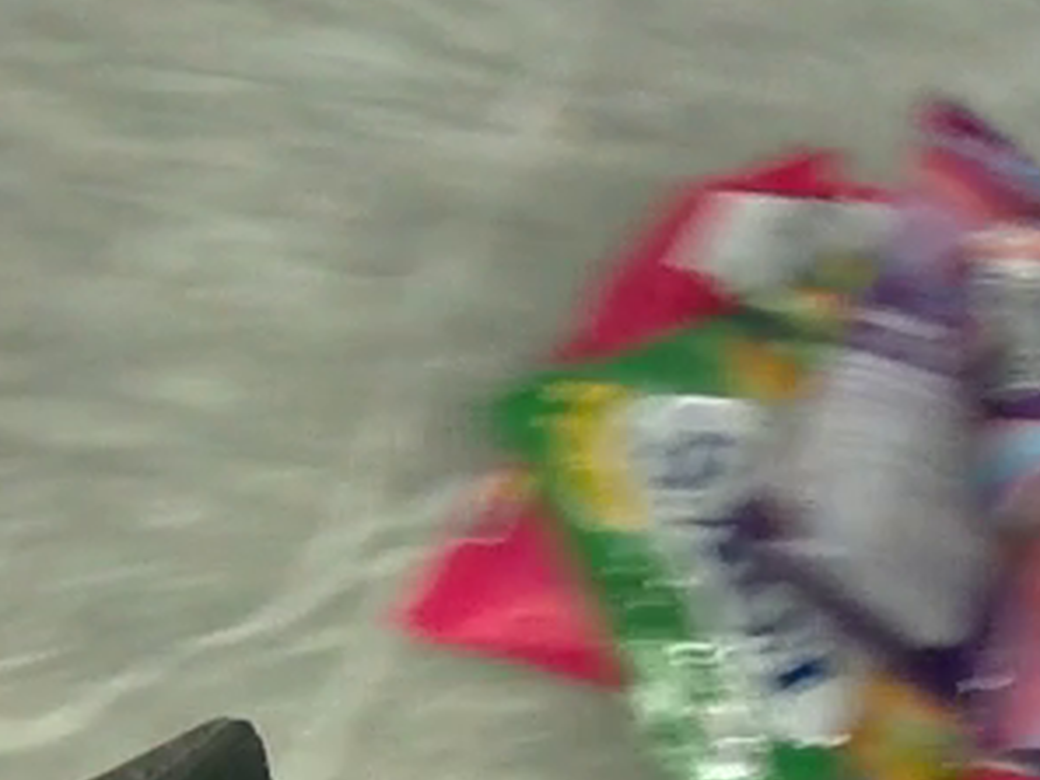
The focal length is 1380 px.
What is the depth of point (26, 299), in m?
0.36
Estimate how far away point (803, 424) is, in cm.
34.2
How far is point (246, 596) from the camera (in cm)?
36.9
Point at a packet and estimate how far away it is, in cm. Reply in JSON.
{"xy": [639, 445], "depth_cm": 35.6}
